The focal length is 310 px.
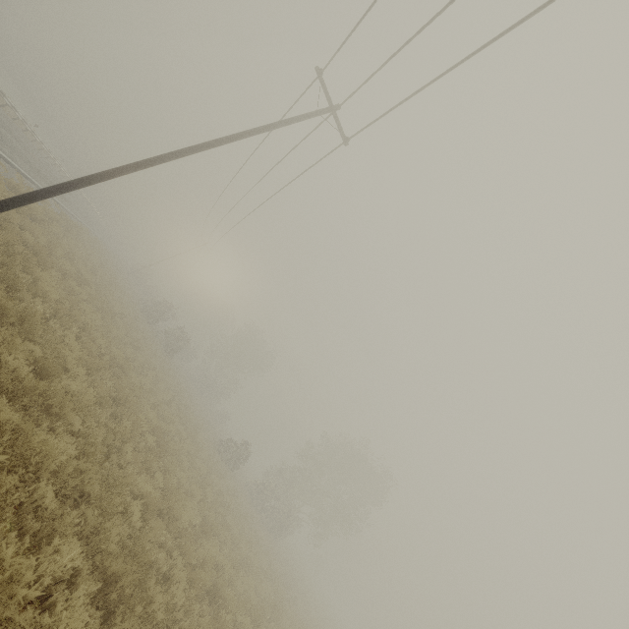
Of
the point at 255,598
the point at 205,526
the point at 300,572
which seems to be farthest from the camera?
the point at 300,572

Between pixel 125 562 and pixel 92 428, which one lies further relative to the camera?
pixel 92 428

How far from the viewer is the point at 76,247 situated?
726 inches

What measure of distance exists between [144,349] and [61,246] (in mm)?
8720

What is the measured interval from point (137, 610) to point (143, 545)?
7.35ft

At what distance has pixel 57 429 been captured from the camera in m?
6.10

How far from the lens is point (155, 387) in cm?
1678

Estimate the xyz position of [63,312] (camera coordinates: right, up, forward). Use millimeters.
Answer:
(-7660, 75, 9594)

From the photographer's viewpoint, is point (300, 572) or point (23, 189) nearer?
point (23, 189)

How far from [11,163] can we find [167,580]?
19681mm

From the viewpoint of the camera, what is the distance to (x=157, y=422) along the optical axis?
40.6 feet

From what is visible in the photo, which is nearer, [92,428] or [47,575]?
[47,575]

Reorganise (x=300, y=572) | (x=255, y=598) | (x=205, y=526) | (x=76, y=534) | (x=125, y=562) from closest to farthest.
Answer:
1. (x=76, y=534)
2. (x=125, y=562)
3. (x=205, y=526)
4. (x=255, y=598)
5. (x=300, y=572)

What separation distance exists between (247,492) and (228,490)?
953 cm

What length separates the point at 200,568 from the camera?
8.29 m

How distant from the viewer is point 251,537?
18.6 metres

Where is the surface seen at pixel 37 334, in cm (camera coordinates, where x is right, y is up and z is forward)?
(-620, -45, 705)

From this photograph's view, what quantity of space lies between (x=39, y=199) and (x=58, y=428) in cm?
658

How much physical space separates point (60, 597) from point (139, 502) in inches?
114

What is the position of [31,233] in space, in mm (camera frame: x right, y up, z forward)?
(-10627, 3049, 11828)
